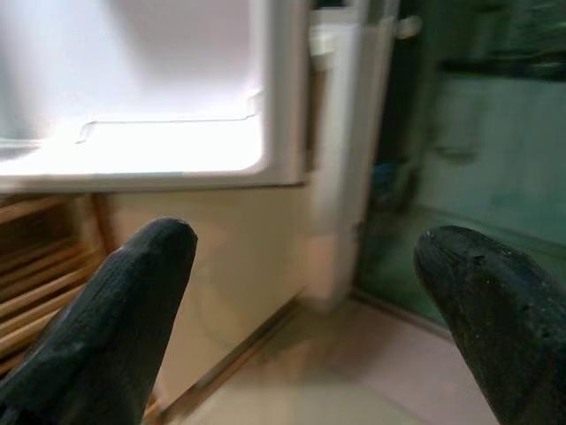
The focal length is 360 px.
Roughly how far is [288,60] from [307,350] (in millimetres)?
807

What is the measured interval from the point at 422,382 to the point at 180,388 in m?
0.575

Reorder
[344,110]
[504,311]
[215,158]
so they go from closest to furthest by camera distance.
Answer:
[504,311] → [215,158] → [344,110]

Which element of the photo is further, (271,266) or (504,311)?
(271,266)

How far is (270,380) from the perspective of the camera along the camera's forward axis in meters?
0.867

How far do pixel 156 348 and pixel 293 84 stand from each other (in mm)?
257

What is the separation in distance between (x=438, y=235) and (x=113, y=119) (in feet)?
1.083

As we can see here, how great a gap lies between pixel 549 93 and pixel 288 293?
0.928m

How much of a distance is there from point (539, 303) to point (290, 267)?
86.1 cm

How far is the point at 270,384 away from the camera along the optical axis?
86.0 cm

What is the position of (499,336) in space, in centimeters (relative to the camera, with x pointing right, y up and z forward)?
(4.2, -2.5, 7.0)

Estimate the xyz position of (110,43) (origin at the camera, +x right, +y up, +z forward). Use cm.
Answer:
(-15.0, 14.3, 31.1)

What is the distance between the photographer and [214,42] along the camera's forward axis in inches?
11.98

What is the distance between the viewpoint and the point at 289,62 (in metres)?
0.288

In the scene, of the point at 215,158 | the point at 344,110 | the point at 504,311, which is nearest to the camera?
the point at 504,311

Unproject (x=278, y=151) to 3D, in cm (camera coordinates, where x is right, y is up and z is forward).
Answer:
(-0.4, 4.9, 31.1)

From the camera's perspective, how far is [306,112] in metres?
0.313

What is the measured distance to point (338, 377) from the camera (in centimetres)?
88.0

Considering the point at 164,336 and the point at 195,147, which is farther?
the point at 195,147

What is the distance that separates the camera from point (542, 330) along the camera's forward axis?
6.0cm

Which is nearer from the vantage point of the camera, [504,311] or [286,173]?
[504,311]

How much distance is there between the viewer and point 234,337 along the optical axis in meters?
0.861

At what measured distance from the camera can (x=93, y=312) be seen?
0.197 feet
